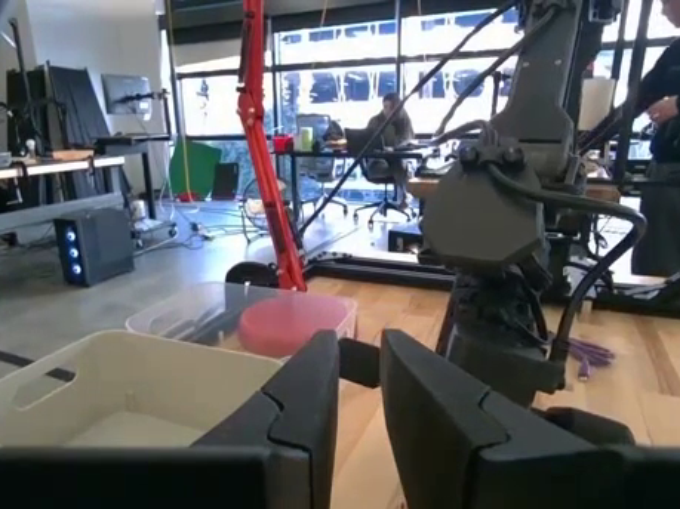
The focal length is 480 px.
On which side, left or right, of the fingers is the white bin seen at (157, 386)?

left

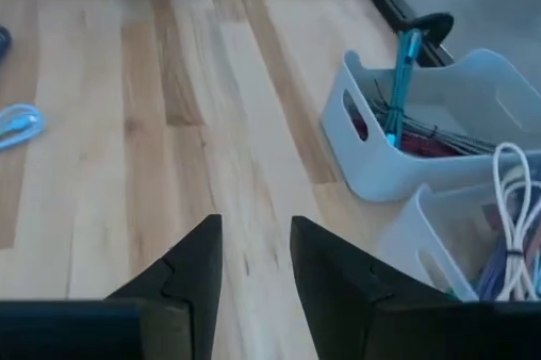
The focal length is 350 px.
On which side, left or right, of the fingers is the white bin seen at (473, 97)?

right

